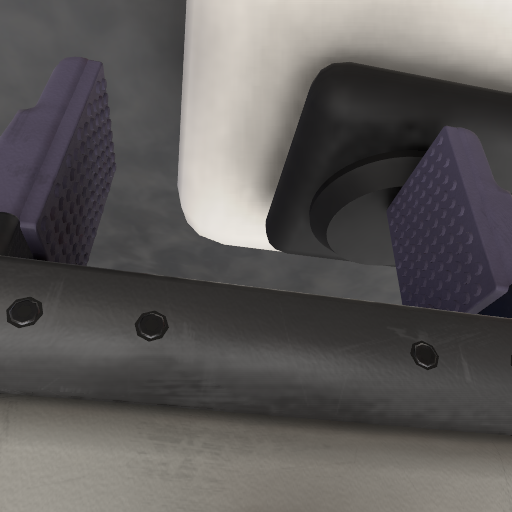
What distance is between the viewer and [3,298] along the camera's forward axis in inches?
2.42

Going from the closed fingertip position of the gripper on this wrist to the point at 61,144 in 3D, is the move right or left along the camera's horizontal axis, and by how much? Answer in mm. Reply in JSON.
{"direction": "left", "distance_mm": 44}

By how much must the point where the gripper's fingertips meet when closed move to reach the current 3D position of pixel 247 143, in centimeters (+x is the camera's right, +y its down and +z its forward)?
(-0.7, -1.4, 5.0)

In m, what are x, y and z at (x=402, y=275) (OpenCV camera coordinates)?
(0.044, 0.006, 0.129)

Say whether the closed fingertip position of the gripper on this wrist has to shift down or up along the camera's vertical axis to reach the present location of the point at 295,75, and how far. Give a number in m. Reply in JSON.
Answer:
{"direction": "up", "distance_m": 0.031}

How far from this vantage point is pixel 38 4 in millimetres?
259

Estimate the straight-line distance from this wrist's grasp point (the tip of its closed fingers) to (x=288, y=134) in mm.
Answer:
49

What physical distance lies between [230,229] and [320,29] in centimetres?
11.2

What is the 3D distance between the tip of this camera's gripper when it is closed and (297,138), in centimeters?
2.5

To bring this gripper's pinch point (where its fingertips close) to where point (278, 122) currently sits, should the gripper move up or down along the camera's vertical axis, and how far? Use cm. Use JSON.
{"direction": "up", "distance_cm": 2.0}

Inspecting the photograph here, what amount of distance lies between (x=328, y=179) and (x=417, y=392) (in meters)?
0.098

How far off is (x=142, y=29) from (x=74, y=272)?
0.255 metres

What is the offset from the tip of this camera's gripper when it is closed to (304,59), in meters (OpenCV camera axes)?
(0.013, -0.035, 0.018)

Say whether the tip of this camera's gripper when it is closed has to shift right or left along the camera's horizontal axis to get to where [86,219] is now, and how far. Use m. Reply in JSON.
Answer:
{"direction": "left", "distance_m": 0.046}

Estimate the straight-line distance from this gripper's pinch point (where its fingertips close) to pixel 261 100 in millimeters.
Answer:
41

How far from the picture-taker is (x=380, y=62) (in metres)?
0.146

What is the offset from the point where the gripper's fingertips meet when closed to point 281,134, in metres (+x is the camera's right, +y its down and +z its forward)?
(0.007, -0.017, 0.045)

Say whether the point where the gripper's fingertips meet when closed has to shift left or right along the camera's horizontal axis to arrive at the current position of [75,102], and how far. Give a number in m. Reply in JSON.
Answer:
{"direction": "left", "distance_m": 0.044}

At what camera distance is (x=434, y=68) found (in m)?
0.147

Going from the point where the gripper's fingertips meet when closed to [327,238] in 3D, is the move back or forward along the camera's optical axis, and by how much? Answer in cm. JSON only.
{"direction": "forward", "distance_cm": 3.6}
